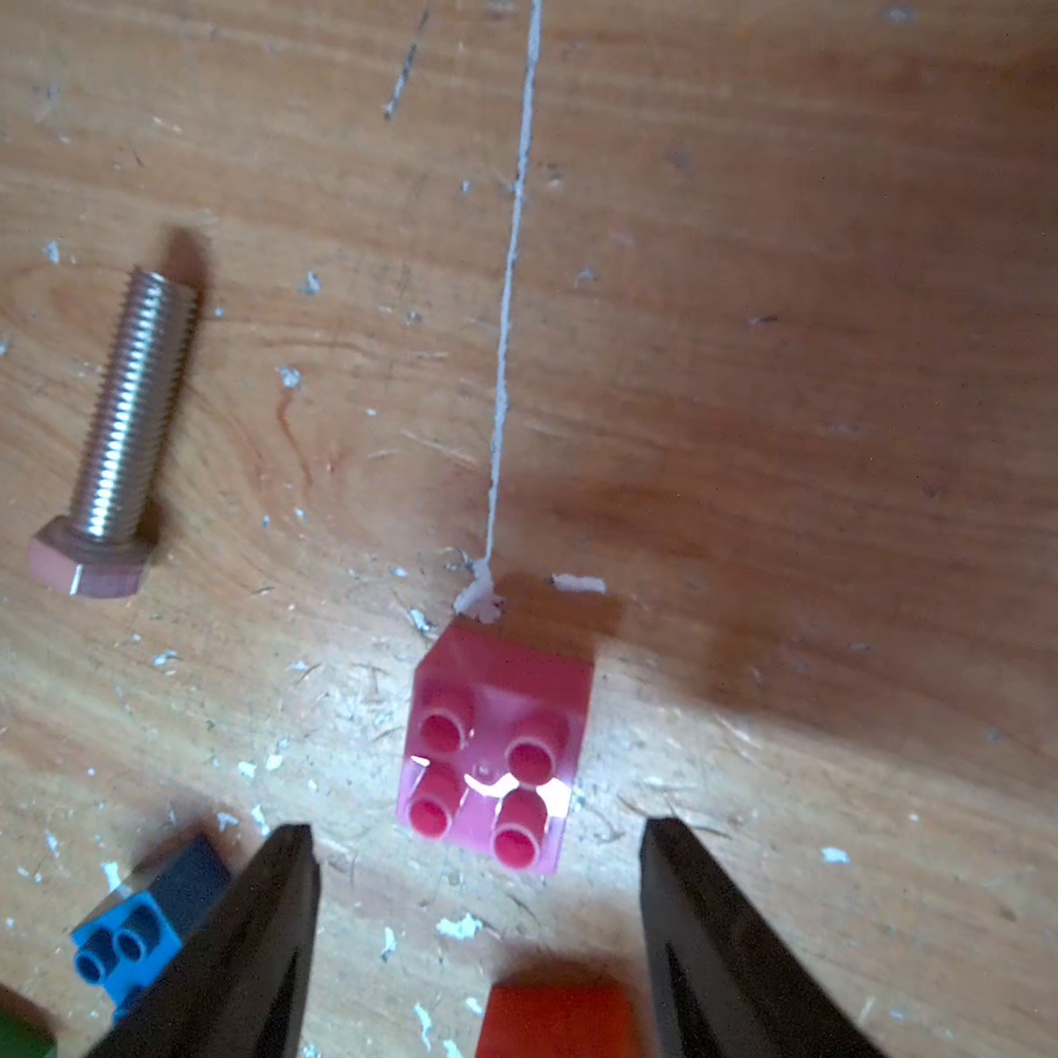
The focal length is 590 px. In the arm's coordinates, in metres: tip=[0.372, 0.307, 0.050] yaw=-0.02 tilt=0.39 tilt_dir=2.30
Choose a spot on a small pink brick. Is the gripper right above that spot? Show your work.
Small pink brick: pixel (493, 756)
Going straight down, the gripper lands at: (493, 825)
Offset right in the image ≈ 0.000 m
Offset up in the image ≈ 0.012 m
Image right, in the arm's axes = (cos(yaw), sin(yaw)) = (cos(-0.02), sin(-0.02)) = (1.000, -0.020)
Image up, in the arm's axes = (-sin(yaw), cos(yaw)) = (0.020, 1.000)
Move = offset right · image right + offset up · image up = 0.000 · (1.000, -0.020) + 0.012 · (0.020, 1.000) = (0.000, 0.012) m
Target = tip + move = (0.372, 0.307) + (0.000, 0.012) = (0.372, 0.319) m
Length of the move = √(0.000² + 0.012²) = 0.012 m
Lined up (within 0.02 m)? 0.012 < 0.02, so yes
